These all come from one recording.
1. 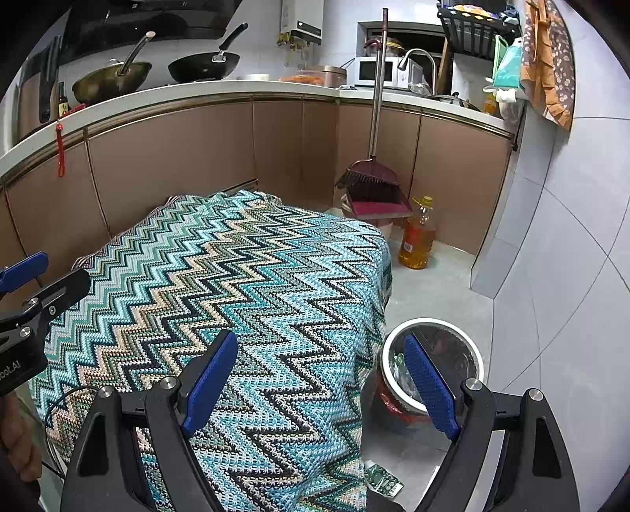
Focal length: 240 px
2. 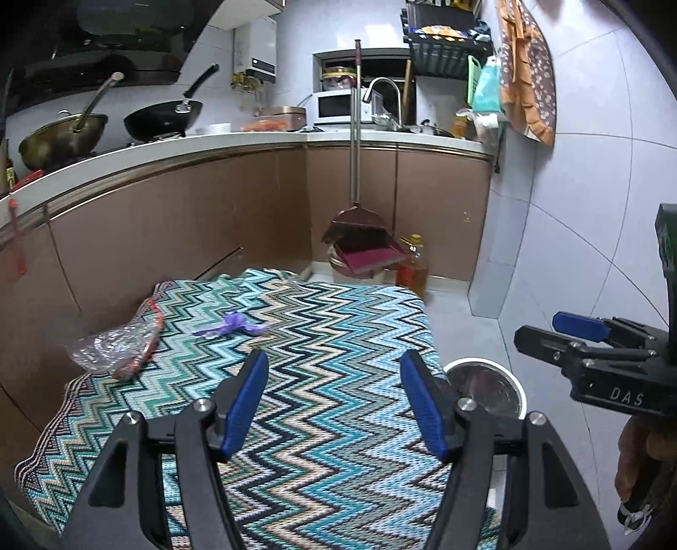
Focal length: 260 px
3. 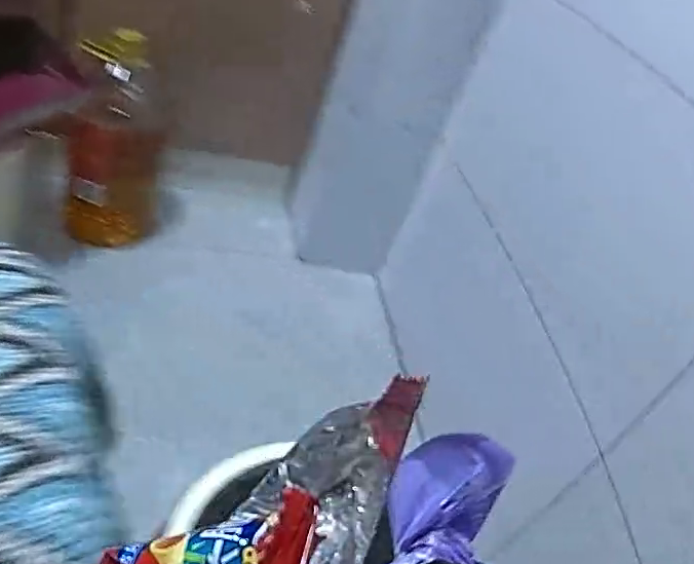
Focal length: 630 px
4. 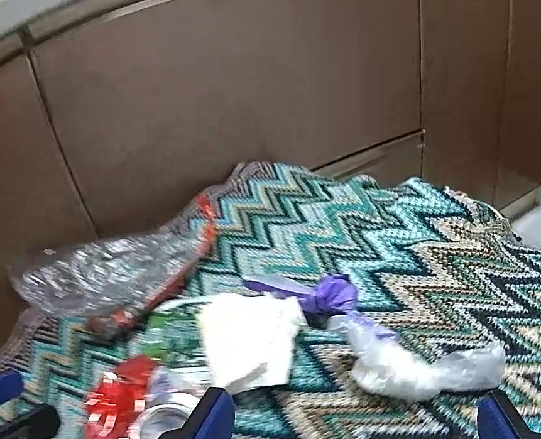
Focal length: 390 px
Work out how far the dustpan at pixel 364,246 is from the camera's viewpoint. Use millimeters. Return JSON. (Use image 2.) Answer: {"answer_mm": 1092}
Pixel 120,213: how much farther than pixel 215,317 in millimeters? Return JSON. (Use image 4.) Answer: {"answer_mm": 224}
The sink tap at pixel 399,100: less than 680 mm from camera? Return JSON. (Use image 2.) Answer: {"answer": false}
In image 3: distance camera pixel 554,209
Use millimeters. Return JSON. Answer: {"answer_mm": 693}
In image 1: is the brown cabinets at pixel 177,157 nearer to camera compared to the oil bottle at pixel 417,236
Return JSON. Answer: {"answer": true}
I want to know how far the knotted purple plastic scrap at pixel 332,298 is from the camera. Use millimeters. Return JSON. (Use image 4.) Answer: {"answer_mm": 269}
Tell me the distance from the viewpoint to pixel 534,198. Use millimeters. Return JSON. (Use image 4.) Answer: {"answer_mm": 1044}
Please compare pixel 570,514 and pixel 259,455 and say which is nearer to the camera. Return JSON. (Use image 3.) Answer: {"answer": "pixel 259,455"}
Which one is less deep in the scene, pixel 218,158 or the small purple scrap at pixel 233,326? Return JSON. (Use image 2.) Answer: {"answer": "small purple scrap at pixel 233,326"}
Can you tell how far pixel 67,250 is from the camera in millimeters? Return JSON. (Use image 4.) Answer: {"answer_mm": 354}
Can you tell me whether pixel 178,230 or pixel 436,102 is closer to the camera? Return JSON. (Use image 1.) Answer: {"answer": "pixel 178,230"}
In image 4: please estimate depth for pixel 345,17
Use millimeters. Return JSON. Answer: {"answer_mm": 511}
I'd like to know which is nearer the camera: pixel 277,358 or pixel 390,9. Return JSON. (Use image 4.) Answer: {"answer": "pixel 277,358"}
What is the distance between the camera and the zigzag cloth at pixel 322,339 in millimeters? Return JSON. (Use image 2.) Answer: {"answer_mm": 386}
